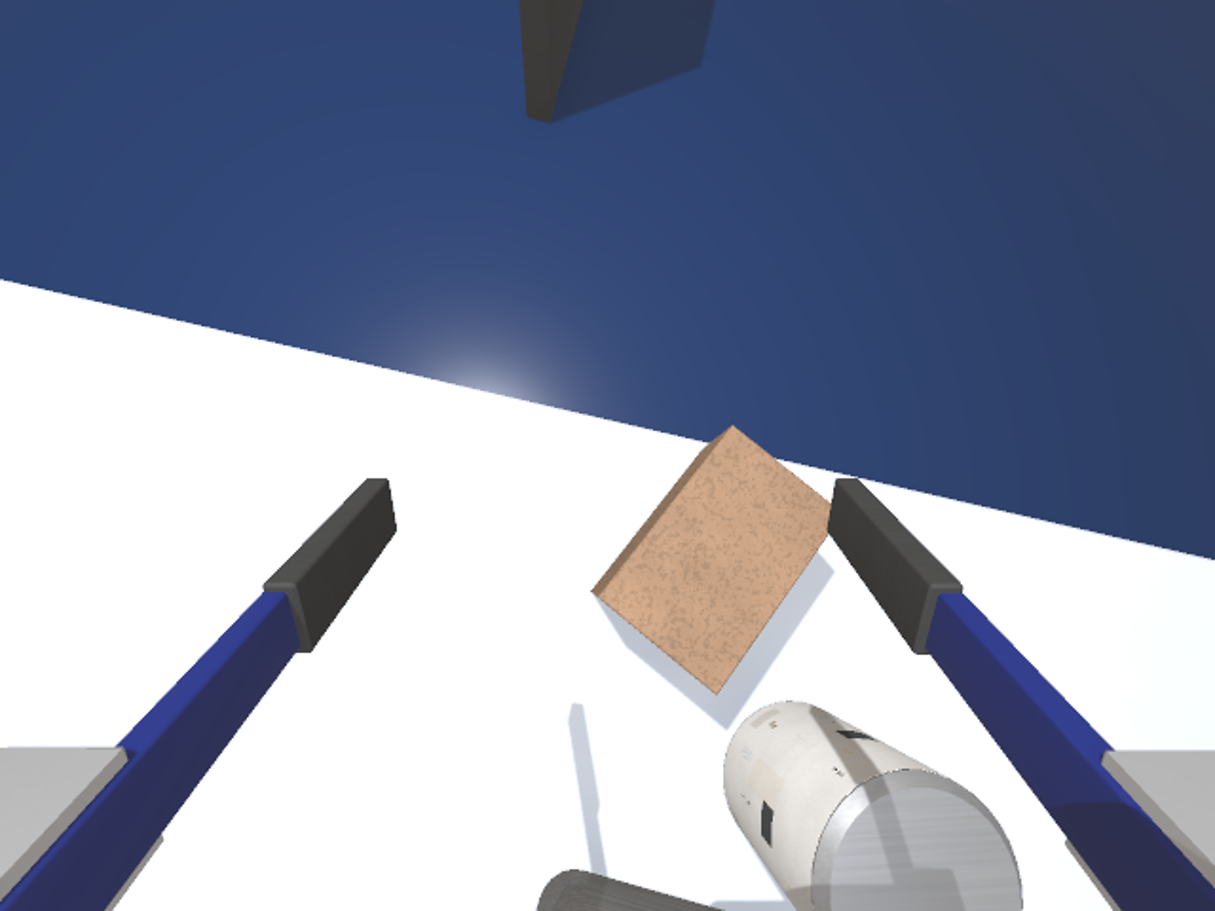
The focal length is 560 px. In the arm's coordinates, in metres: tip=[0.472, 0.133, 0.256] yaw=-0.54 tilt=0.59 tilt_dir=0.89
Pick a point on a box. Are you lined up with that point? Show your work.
Box: at (716, 557)
Spot straight below the gripper: (580, 538)
Gap right in the picture: about 0.059 m
Gap up in the picture: about -0.010 m
Picture right, in the arm's axes = (cos(yaw), sin(yaw)) = (cos(-0.54), sin(-0.54)) = (0.858, -0.514)
Picture up, in the arm's axes = (-sin(yaw), cos(yaw)) = (0.514, 0.858)
Move = gap right * picture right + gap up * picture up = 0.059 * (0.858, -0.514) + (-0.010) * (0.514, 0.858) = (0.045, -0.039) m
New position = tip + move = (0.472, 0.133) + (0.045, -0.039) = (0.517, 0.094) m
Distance to move = sqrt(0.045^2 + (-0.039)^2) = 0.060 m
Lined up (within 0.02 m)? 0.060 >= 0.02, so no
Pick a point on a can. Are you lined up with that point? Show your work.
Can: at (860, 820)
Spot straight below the gripper: (580, 538)
Gap right in the picture: about 0.089 m
Gap up in the picture: about -0.098 m
Picture right, in the arm's axes = (cos(yaw), sin(yaw)) = (cos(-0.54), sin(-0.54)) = (0.858, -0.514)
Picture up, in the arm's axes = (-sin(yaw), cos(yaw)) = (0.514, 0.858)
Move = gap right * picture right + gap up * picture up = 0.089 * (0.858, -0.514) + (-0.098) * (0.514, 0.858) = (0.026, -0.130) m
New position = tip + move = (0.472, 0.133) + (0.026, -0.130) = (0.498, 0.003) m
Distance to move = sqrt(0.026^2 + (-0.130)^2) = 0.133 m
Lined up (within 0.02 m)? 0.133 >= 0.02, so no
